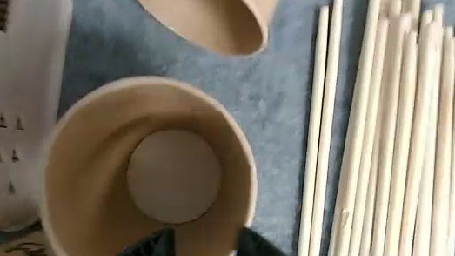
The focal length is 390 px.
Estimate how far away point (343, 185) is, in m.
0.21
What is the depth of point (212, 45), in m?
0.21
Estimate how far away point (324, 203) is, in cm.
21.6
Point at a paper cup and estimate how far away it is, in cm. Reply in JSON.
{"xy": [148, 153], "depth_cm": 21.8}
